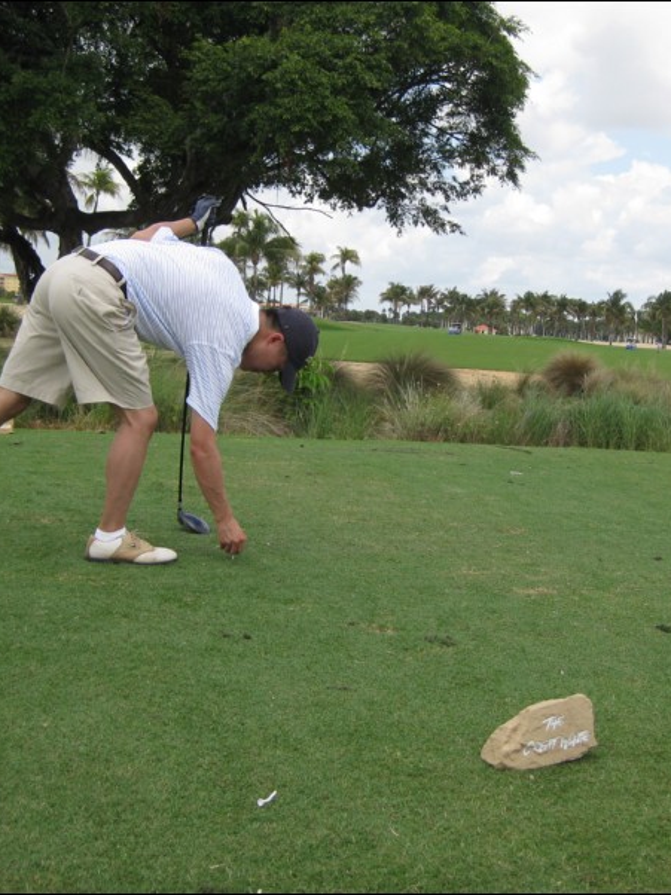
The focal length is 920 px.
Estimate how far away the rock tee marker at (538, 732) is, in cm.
236.1
